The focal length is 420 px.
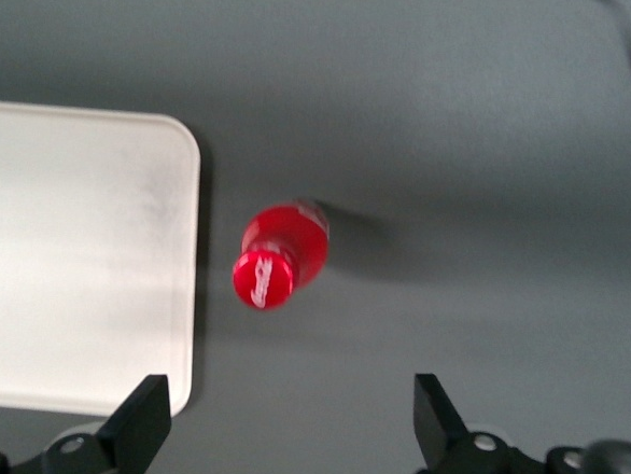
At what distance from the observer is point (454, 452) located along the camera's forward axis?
0.092 metres

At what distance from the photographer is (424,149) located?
13.38 inches

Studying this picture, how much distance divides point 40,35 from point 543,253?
17.74 inches

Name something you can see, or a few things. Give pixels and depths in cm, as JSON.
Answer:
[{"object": "tray", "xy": [72, 250], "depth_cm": 35.6}, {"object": "coke bottle", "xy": [280, 255], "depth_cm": 17.8}]

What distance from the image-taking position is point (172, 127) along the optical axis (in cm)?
33.8

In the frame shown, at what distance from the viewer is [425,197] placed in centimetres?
34.6

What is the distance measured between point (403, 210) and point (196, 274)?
0.606 ft

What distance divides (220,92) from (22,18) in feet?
0.547

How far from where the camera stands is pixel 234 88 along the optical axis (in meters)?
0.334

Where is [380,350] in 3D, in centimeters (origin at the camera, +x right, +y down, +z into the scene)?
(5.7, 10.1, 36.6)

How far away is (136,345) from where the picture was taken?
0.367 meters

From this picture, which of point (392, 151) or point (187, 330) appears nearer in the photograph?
point (392, 151)

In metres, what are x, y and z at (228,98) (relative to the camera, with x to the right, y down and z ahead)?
(-0.070, -0.112, 0.335)

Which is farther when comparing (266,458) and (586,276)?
(266,458)

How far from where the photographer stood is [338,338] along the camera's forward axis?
365 millimetres

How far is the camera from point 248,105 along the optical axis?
33.6 cm

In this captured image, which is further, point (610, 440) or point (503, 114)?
point (610, 440)
